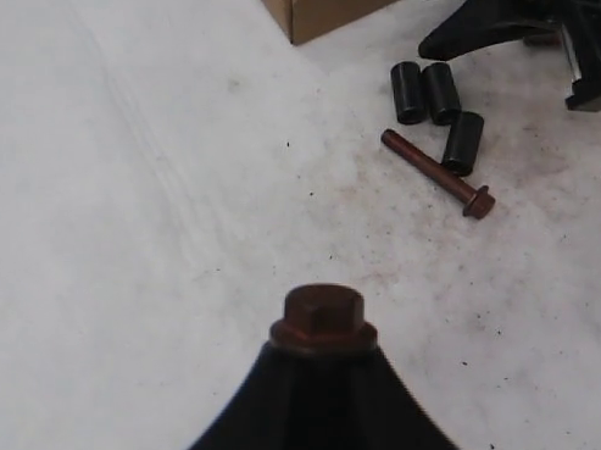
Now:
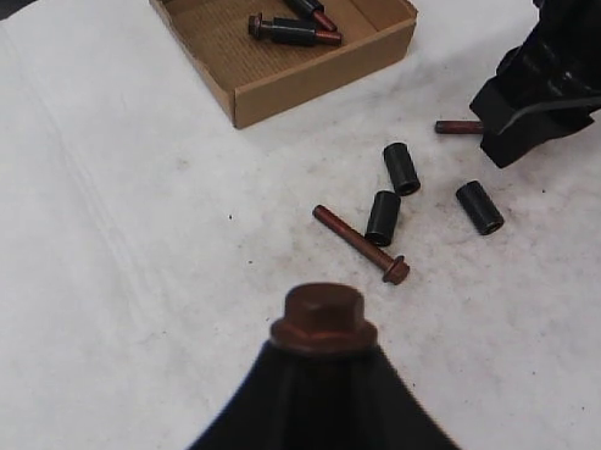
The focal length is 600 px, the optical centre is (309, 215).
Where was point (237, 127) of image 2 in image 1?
[294, 43]
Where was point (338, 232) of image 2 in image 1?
[410, 160]
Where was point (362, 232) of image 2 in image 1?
[438, 159]
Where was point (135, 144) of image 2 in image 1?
[183, 64]
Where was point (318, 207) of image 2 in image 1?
[388, 132]
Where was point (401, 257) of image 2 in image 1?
[485, 188]
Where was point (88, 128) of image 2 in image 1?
[132, 48]
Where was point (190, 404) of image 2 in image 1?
[248, 347]
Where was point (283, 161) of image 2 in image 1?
[346, 81]
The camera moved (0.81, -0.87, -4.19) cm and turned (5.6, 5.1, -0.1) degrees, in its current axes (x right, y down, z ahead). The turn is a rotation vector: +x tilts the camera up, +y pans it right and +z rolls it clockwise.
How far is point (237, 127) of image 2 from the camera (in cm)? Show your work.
In image 1: (294, 43)
Lens distortion: small
Corrected for the turn = (294, 43) rotated by (-5.6, -5.1, 0.1) degrees = (241, 104)
Parallax in y = 104 - 127 = -23 px
Pixels from centre = 104 - 215 = -111 px
Depth = (focal length * move down - pixels from centre * move ahead) / parallax = (600 * (-0.87) - (-111) * (-4.19)) / (-23) = (-522 - 465.09) / (-23) = -987.09 / (-23) = 42.9 cm
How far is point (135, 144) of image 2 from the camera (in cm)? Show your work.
In image 1: (183, 64)
Lens distortion: small
Corrected for the turn = (183, 64) rotated by (-5.6, -5.1, 0.1) degrees = (129, 122)
Parallax in y = 122 - 144 = -22 px
Pixels from centre = 122 - 215 = -93 px
Depth = (focal length * move down - pixels from centre * move ahead) / parallax = (600 * (-0.87) - (-93) * (-4.19)) / (-22) = (-522 - 389.67) / (-22) = -911.67 / (-22) = 41.4 cm
